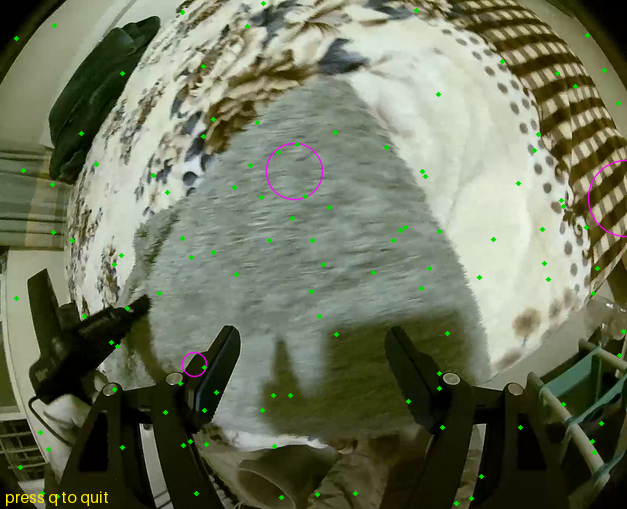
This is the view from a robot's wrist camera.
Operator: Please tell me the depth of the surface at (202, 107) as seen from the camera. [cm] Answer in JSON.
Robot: {"answer_cm": 26.3}
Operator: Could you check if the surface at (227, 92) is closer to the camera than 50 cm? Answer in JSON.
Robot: {"answer": true}
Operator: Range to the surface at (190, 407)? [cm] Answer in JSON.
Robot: {"answer_cm": 6.2}
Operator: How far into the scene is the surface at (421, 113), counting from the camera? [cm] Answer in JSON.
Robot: {"answer_cm": 14.8}
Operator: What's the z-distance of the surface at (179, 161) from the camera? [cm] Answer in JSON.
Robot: {"answer_cm": 27.5}
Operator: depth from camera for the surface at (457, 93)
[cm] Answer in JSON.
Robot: {"answer_cm": 13.0}
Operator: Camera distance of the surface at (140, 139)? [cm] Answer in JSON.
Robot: {"answer_cm": 36.0}
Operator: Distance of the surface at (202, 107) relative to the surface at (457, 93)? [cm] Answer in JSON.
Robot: {"answer_cm": 31.5}
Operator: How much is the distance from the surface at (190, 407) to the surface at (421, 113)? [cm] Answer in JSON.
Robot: {"answer_cm": 22.6}
